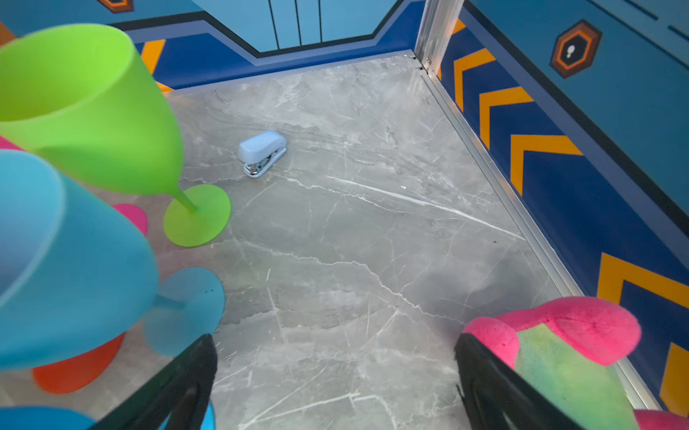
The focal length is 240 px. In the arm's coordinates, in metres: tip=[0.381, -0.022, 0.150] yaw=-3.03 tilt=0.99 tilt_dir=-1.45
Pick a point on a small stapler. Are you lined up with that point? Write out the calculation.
Small stapler: pixel (263, 152)
Spot straight below the gripper: (339, 354)
Error right in the picture ≈ -0.089 m
Error up in the picture ≈ 0.192 m
Picture right, in the arm's axes = (cos(yaw), sin(yaw)) = (cos(-3.03), sin(-3.03)) = (-0.994, -0.111)
Picture up, in the arm's axes = (-sin(yaw), cos(yaw)) = (0.111, -0.994)
Move = error right * picture right + error up * picture up = -0.089 * (-0.994, -0.111) + 0.192 * (0.111, -0.994) = (0.110, -0.181) m
Goal = tip + move = (0.381, -0.022) + (0.110, -0.181) = (0.491, -0.203) m
Distance to move = sqrt(0.110^2 + (-0.181)^2) = 0.212 m
Lined up (within 0.02 m)? 0.212 >= 0.02, so no
